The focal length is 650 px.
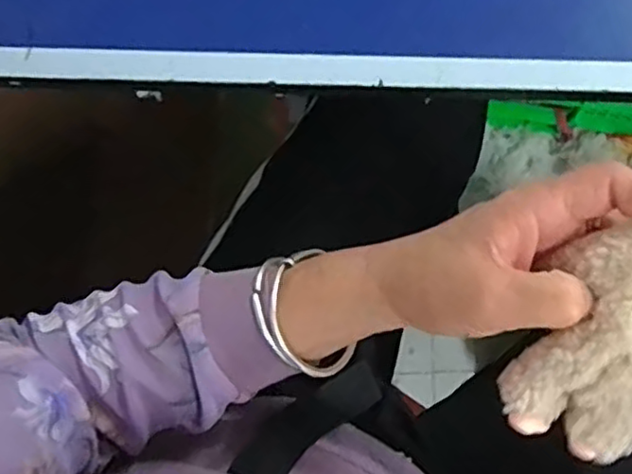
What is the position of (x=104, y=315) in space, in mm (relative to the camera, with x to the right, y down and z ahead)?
(-110, 41, 373)

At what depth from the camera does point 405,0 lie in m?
0.401

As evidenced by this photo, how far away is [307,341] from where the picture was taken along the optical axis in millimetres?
345

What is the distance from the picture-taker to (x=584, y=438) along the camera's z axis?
0.284m

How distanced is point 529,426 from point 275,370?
14.2 centimetres

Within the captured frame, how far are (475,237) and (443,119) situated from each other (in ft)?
0.936

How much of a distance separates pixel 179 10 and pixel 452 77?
6.93 inches

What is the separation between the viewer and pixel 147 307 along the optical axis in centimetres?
36.7

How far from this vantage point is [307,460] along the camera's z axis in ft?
1.295

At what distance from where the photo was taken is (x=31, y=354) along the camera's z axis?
349 mm

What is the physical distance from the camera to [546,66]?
1.203 feet

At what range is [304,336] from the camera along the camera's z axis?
1.126 ft

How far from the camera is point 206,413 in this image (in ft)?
1.222

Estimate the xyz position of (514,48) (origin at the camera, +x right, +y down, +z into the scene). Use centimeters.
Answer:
(12.7, -11.9, 38.7)

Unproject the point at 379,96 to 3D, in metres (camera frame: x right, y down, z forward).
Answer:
(0.056, -0.114, 0.514)
